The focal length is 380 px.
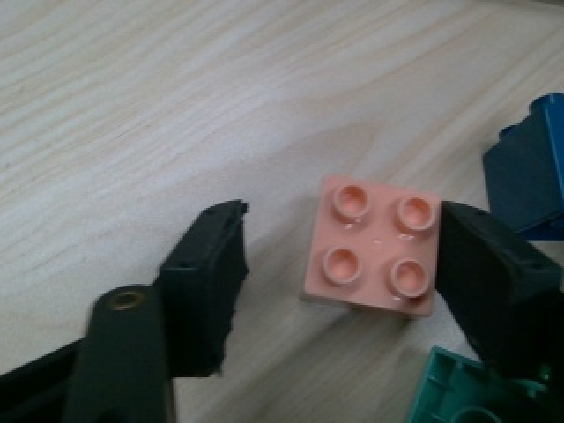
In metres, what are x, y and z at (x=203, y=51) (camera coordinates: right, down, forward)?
(-0.027, -0.056, 0.136)

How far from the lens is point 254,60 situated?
134 mm

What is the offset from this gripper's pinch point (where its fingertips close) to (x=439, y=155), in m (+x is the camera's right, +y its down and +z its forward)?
(0.035, -0.026, 0.010)

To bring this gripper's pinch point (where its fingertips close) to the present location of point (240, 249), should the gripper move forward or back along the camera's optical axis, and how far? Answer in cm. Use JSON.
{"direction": "back", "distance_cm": 2.3}

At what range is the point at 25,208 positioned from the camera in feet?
0.392

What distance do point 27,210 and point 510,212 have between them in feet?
0.467

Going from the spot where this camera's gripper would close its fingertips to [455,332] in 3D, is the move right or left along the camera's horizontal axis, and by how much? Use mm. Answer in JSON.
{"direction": "right", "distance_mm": 32}

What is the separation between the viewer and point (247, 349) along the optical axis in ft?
0.348

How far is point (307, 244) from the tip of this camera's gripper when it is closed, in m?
0.010

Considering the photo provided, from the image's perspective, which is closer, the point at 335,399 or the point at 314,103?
the point at 335,399

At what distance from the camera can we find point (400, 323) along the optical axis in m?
0.107

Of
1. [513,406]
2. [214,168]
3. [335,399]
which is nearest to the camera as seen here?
[513,406]

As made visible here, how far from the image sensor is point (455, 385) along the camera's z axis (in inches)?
3.66

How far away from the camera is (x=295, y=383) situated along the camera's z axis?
103mm

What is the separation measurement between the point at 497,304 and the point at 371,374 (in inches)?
1.92

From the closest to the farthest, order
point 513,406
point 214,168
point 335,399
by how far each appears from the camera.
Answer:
1. point 513,406
2. point 335,399
3. point 214,168

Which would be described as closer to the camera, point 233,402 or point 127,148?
point 233,402

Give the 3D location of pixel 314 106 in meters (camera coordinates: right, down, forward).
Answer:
(0.011, -0.035, 0.129)

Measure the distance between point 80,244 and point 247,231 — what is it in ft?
0.160

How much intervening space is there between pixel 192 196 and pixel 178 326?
0.057 meters

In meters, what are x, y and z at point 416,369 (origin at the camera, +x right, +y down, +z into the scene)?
(0.038, 0.044, 0.104)

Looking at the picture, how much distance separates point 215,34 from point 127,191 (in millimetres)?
64

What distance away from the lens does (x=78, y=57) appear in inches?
5.33

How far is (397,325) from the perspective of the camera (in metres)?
0.107

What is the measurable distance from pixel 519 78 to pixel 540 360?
108 mm

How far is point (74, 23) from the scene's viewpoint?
0.140 metres

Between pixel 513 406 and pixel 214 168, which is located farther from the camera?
pixel 214 168
